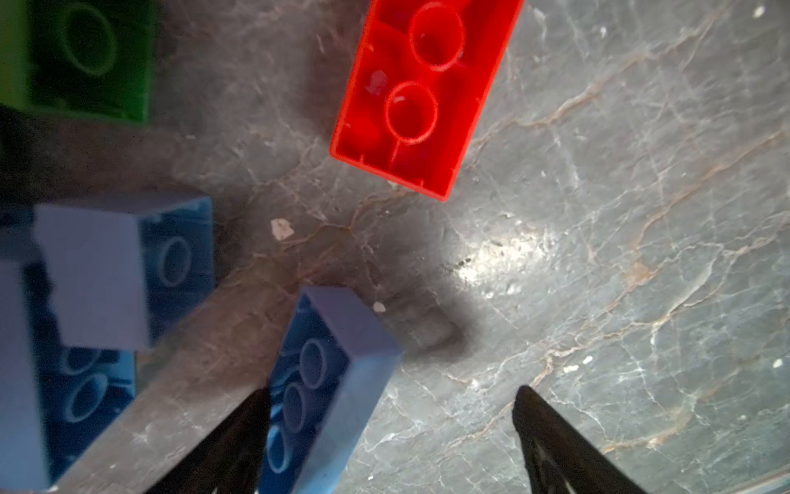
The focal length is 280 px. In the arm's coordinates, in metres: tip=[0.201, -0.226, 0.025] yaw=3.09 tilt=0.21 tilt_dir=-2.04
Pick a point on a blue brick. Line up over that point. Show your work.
Blue brick: pixel (127, 249)
Spot straight below the gripper: (385, 365)
Offset right in the picture ~ -0.060 m
Offset up in the picture ~ 0.057 m
Picture right, in the arm's axes = (cos(yaw), sin(yaw)) = (cos(3.09), sin(3.09)) = (-0.999, 0.052)
Picture up, in the arm's axes = (-sin(yaw), cos(yaw)) = (-0.052, -0.999)
Move = offset right * picture right + offset up * picture up = -0.060 * (-0.999, 0.052) + 0.057 * (-0.052, -0.999) = (0.057, -0.060) m
New position = tip + move = (0.201, -0.226) + (0.057, -0.060) = (0.258, -0.286) m
Distance to move = sqrt(0.057**2 + (-0.060)**2) = 0.083 m
Already lined up (within 0.02 m)? 0.083 >= 0.02, so no
